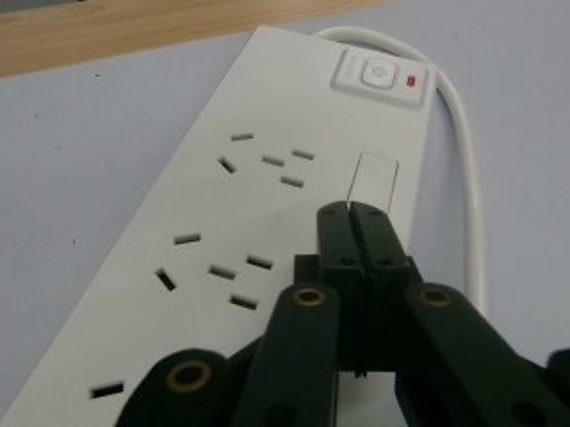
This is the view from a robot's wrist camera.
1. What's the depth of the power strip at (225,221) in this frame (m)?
The camera is 0.123 meters from the power strip at (225,221).
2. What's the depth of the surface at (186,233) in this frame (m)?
The camera is 0.120 meters from the surface at (186,233).
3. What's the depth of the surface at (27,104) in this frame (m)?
The camera is 0.183 meters from the surface at (27,104).
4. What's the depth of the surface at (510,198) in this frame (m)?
The camera is 0.159 meters from the surface at (510,198).
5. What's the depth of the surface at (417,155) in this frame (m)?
The camera is 0.139 meters from the surface at (417,155).
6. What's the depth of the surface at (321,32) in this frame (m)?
The camera is 0.201 meters from the surface at (321,32).
